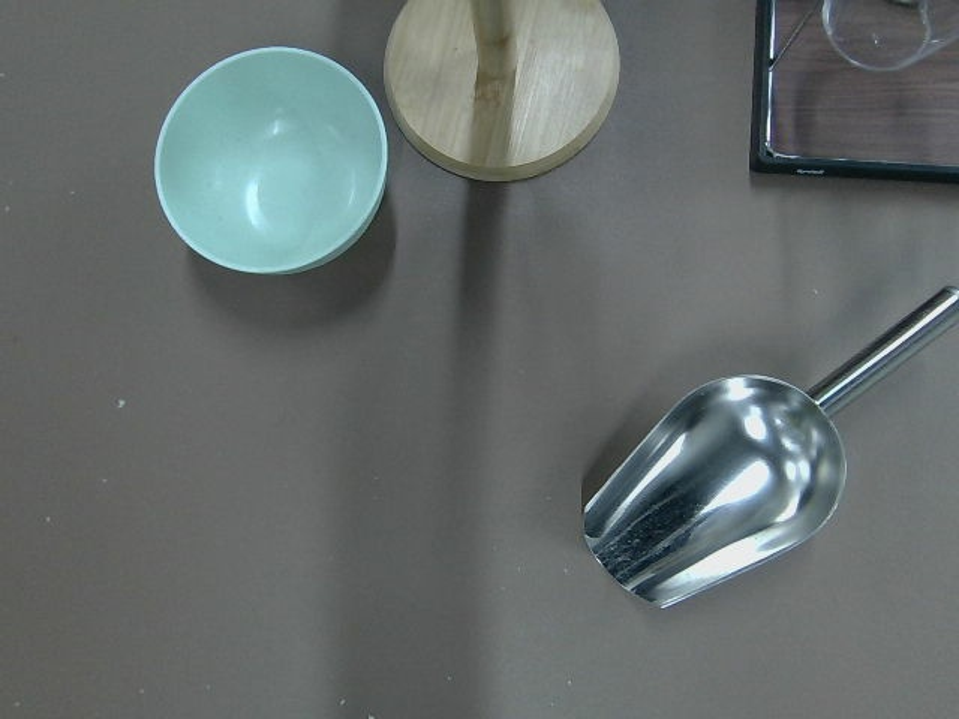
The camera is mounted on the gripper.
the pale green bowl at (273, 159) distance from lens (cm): 44
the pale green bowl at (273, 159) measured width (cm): 13
